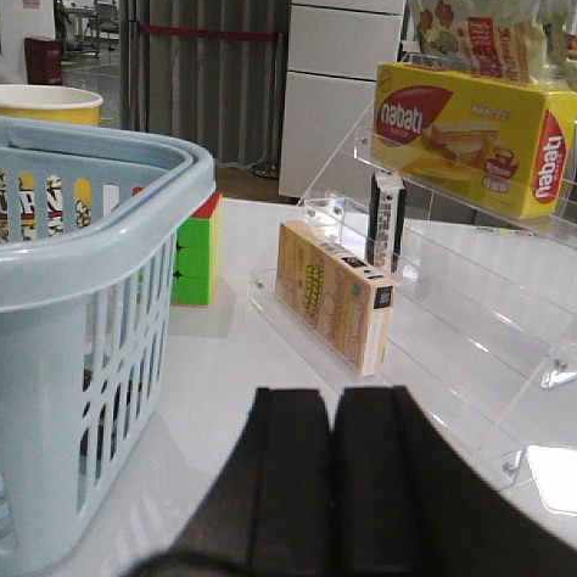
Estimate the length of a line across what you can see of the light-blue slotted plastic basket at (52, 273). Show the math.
Actual size ≈ 24.8 cm
Edge pixels: (74, 125), (74, 544)
Apparent size = 544 − 125 = 419 px
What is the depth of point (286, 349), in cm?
52.0
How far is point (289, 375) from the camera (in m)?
0.484
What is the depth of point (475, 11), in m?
0.481
